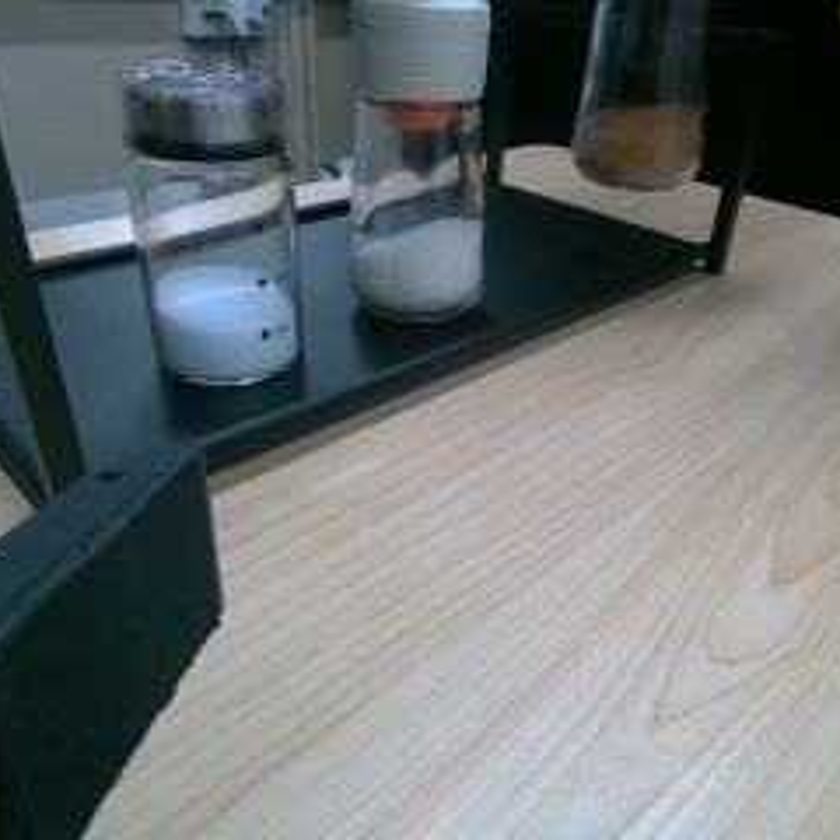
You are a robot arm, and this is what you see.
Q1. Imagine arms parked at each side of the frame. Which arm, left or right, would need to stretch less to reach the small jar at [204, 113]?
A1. left

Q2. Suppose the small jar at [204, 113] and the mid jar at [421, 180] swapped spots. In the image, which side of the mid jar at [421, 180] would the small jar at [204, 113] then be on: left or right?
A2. right

